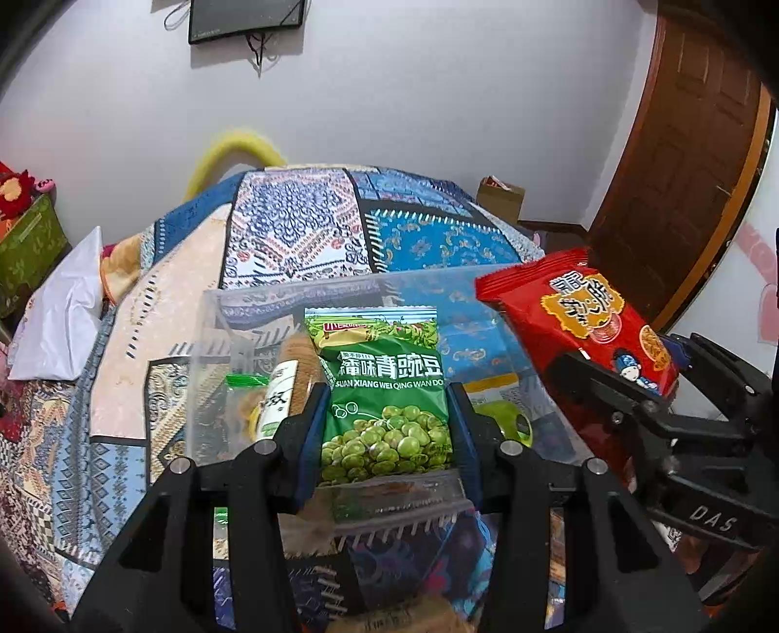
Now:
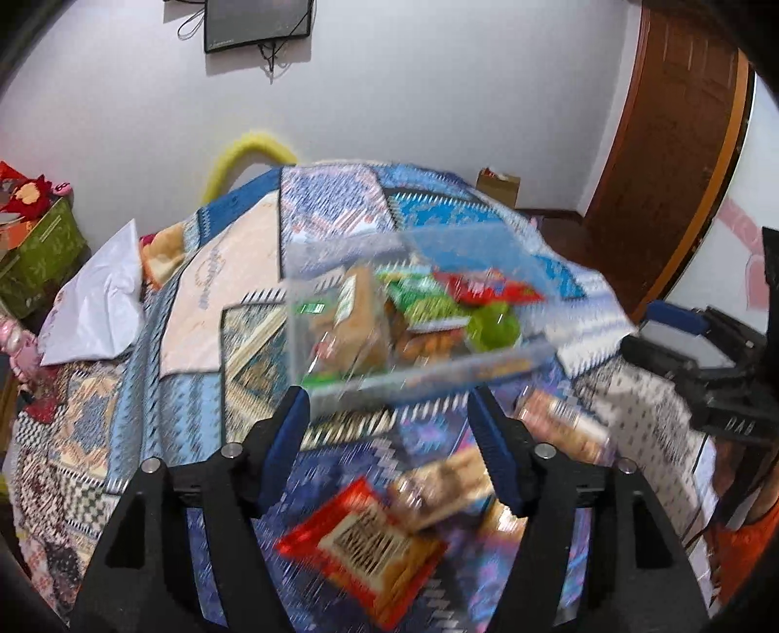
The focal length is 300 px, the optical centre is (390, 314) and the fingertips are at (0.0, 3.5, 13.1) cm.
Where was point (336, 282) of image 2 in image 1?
[282, 337]
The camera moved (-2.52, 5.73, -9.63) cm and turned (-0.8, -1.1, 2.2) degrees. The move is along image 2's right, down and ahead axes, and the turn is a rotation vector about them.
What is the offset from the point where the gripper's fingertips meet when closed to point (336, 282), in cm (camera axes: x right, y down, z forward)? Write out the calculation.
In image 1: (282, 337)
Lens distortion: small
With the camera's turn undone = (282, 337) rotated by (0.8, 1.1, -2.2) degrees = (289, 337)
Shift in y = 337 - 282 = 55 px
Pixels from centre = 337 - 314 = 23 px
Depth = (focal length * move down - pixels from centre * move ahead) / shift = (300 * 5.73 - 23 * (-9.63)) / 55 = (1719 - (-221.49)) / 55 = 1940.49 / 55 = 35.3 cm
Right of the camera = (x - centre x) * depth / focal length = (336 - 390) * 35.3 / 300 = -6.4 cm
Down from the camera = (y - centre y) * depth / focal length = (282 - 314) * 35.3 / 300 = -3.8 cm
Offset = (right, down, depth) - fingertips = (-6.4, -3.8, 35.3) - (0.0, 3.5, 13.1) = (-6.4, -7.3, 22.2) cm
Would the fingertips close on that exact spot? no
